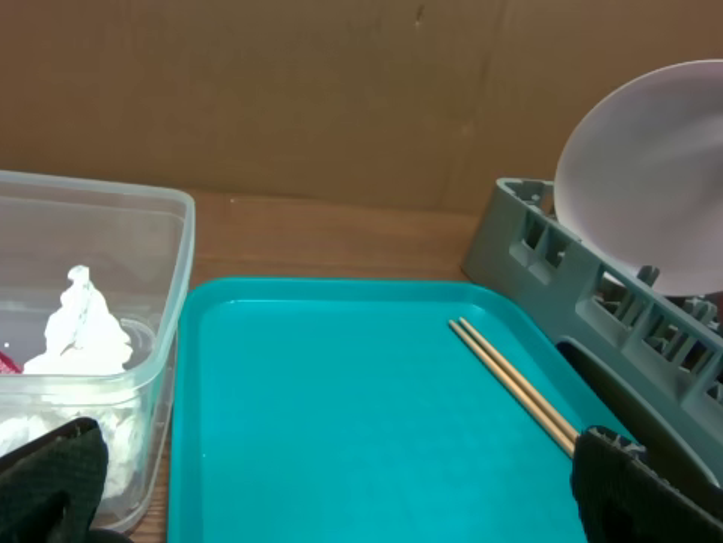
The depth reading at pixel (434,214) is 665 mm.
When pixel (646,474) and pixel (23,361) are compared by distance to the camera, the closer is pixel (646,474).
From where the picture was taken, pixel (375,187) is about 637 mm away.
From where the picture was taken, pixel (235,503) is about 256 mm away.
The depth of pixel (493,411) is 357 mm.
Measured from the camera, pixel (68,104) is 508 mm away.
